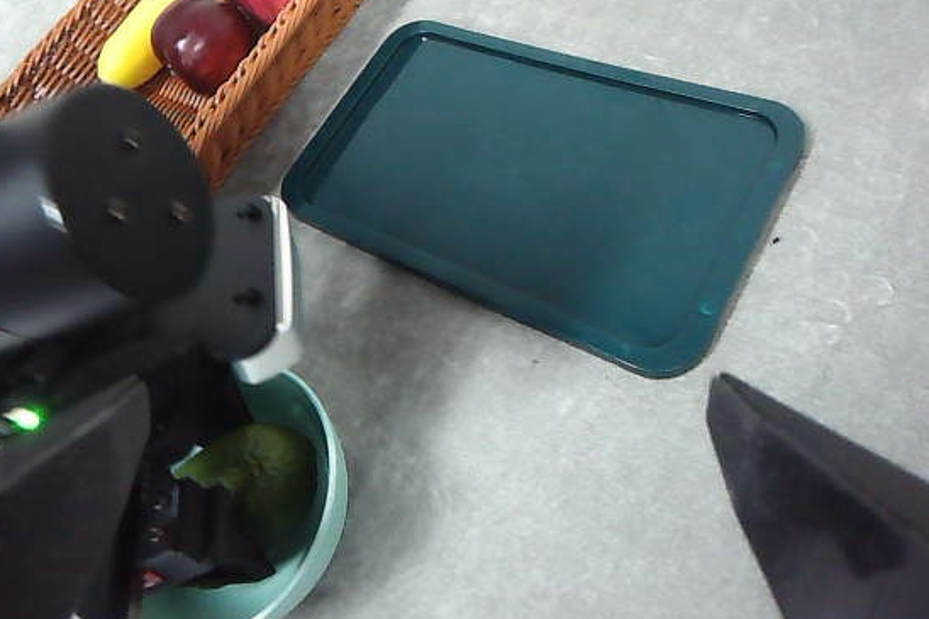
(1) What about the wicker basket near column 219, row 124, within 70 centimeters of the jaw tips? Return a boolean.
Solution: true
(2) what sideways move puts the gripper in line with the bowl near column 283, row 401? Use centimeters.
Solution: It's 6.7 centimeters to the left.
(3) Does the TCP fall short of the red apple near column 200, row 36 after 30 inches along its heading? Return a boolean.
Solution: false
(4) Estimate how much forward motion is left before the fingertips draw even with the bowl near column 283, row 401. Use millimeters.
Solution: Estimated 194 millimeters.
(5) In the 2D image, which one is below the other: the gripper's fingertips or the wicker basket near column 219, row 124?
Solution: The gripper's fingertips appear below the wicker basket near column 219, row 124 in the 2D image.
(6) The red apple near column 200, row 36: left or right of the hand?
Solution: I'd say left.
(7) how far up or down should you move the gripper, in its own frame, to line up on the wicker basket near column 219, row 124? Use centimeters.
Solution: You'd move 4.0 centimeters down.
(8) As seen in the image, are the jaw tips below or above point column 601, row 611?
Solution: In the image, the jaw tips are above point column 601, row 611.
